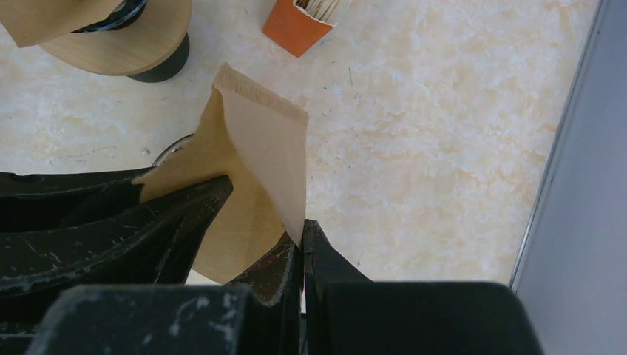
- sensor-to-spot at pixel (195, 33) distance: 14.7in
- the spot at pixel (60, 95) distance from lens: 13.7in
- the spot at pixel (546, 327) to the spot at pixel (367, 165) depth separation: 3.6in
- depth reading for the spot at pixel (197, 86): 15.0in
